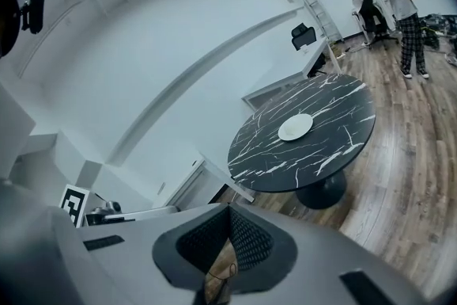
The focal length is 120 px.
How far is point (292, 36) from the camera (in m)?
1.65
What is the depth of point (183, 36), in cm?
120.2
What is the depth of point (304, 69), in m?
0.77
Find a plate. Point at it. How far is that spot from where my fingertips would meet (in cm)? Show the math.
Where the fingertips would meet: at (222, 197), depth ≈ 10.7 cm
Plate: at (296, 127), depth ≈ 46.4 cm
Ahead = object depth − fingertip depth = 46.4 − 10.7 = 35.7 cm
Right of the fingertips ≈ 28.7 cm
Down from the fingertips ≈ -11.2 cm
Total distance = √(ahead² + right² + down²) = √(35.7² + 28.7² + (-11.2)²) = 47.2 cm
